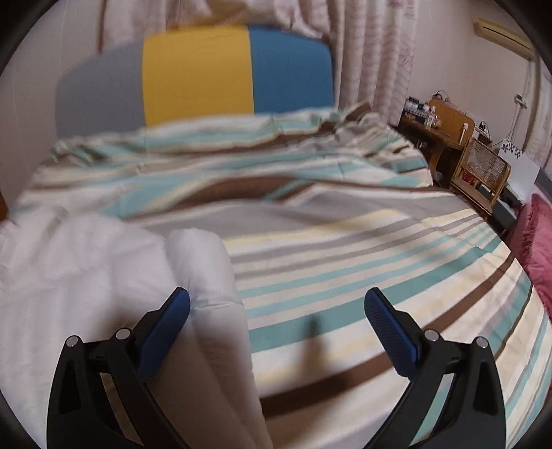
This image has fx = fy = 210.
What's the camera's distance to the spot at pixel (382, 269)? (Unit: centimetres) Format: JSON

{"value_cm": 18.9}

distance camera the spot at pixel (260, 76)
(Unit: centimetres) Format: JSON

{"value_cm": 60.4}

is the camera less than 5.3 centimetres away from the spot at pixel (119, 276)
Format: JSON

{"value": false}

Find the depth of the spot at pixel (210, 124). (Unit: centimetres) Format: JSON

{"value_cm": 59.7}

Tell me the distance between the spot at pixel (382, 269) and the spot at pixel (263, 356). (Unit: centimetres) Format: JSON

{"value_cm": 13.7}

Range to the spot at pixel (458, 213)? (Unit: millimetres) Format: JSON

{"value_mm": 274}

